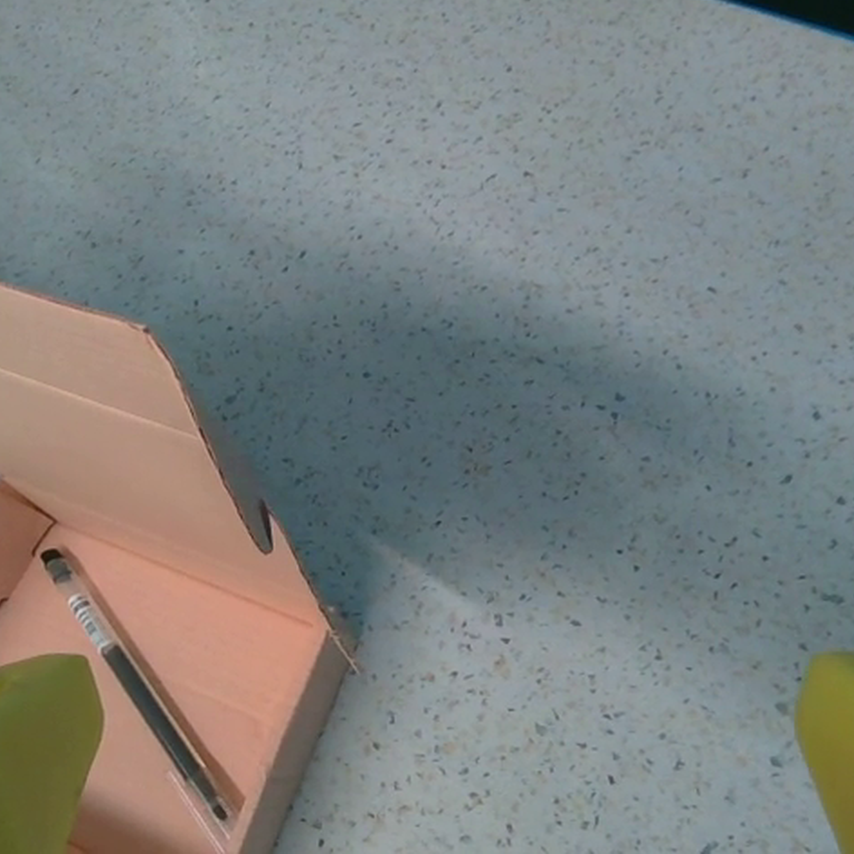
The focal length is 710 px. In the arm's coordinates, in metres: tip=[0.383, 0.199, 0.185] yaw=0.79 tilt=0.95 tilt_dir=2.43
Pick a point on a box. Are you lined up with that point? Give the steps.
Box: at (299, 710)
Spot straight below the gripper: (489, 760)
Gap right in the picture ≈ -0.059 m
Gap up in the picture ≈ 0.014 m
Picture right, in the arm's axes = (cos(yaw), sin(yaw)) = (cos(0.79), sin(0.79)) = (0.704, 0.710)
Picture up, in the arm's axes = (-sin(yaw), cos(yaw)) = (-0.710, 0.704)
Move = gap right * picture right + gap up * picture up = -0.059 * (0.704, 0.710) + 0.014 * (-0.710, 0.704) = (-0.051, -0.032) m
Target = tip + move = (0.383, 0.199) + (-0.051, -0.032) = (0.332, 0.167) m
Length of the move = sqrt((-0.051)^2 + (-0.032)^2) = 0.060 m
Lined up (within 0.02 m)? 0.060 >= 0.02, so no
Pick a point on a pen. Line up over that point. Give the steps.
Pen: at (134, 683)
Spot straight below the gripper: (489, 760)
Gap right in the picture ≈ -0.130 m
Gap up in the picture ≈ 0.026 m
Picture right, in the arm's axes = (cos(yaw), sin(yaw)) = (cos(0.79), sin(0.79)) = (0.704, 0.710)
Picture up, in the arm's axes = (-sin(yaw), cos(yaw)) = (-0.710, 0.704)
Move = gap right * picture right + gap up * picture up = -0.130 * (0.704, 0.710) + 0.026 * (-0.710, 0.704) = (-0.110, -0.074) m
Target = tip + move = (0.383, 0.199) + (-0.110, -0.074) = (0.273, 0.125) m
Length of the move = sqrt((-0.110)^2 + (-0.074)^2) = 0.133 m
Lined up before the move (within 0.02 m)? 0.133 >= 0.02, so no
